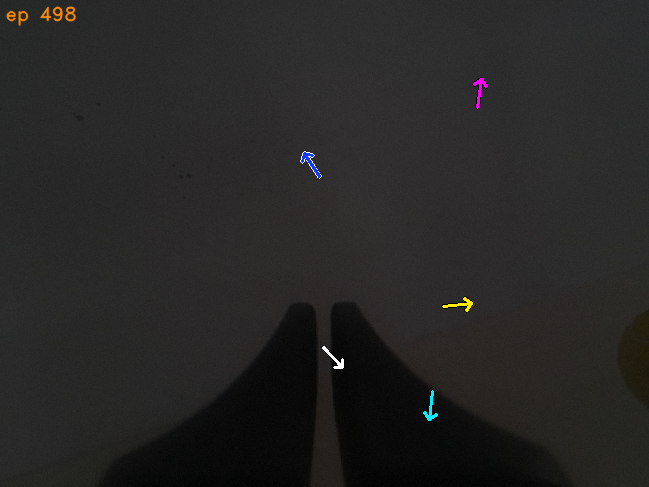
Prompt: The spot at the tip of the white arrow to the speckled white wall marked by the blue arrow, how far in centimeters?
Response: The estimated distance from the speckled white wall marked by the blue arrow to the spot at the tip of the white arrow is 57.8 cm.

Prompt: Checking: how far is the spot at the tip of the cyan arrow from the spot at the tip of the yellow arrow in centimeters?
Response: Measured point to point, the spot at the tip of the cyan arrow and the spot at the tip of the yellow arrow are 75.8 cm apart.

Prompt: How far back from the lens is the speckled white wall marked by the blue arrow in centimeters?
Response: The range from the camera to the speckled white wall marked by the blue arrow is 65.0 cm.

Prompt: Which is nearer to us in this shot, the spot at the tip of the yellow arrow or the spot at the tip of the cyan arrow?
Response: Of the spot at the tip of the yellow arrow and the spot at the tip of the cyan arrow, the shallower in depth is the spot at the tip of the cyan arrow.

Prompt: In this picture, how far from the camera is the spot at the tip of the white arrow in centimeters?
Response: The scene depth at the spot at the tip of the white arrow is 8.3 cm.

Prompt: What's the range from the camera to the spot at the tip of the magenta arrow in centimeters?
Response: The spot at the tip of the magenta arrow sits 71.4 cm from the camera.

